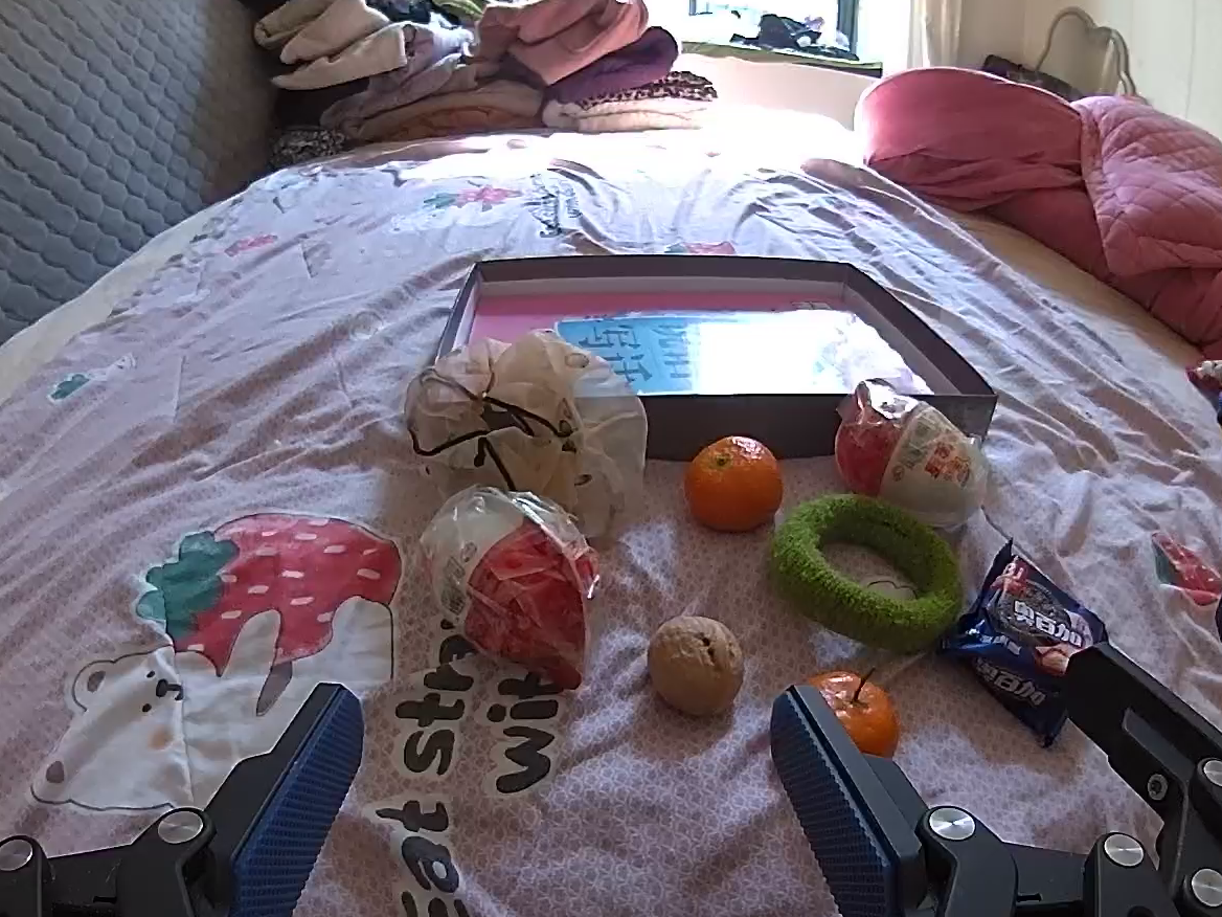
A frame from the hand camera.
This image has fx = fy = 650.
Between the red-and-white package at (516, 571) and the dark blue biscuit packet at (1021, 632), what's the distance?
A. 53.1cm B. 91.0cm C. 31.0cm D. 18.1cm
D
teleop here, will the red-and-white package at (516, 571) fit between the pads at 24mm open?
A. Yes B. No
B
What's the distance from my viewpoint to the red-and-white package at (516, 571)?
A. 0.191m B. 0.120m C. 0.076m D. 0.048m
A
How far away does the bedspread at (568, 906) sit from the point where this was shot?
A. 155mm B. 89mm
A
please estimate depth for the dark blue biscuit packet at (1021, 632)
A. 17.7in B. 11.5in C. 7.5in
C
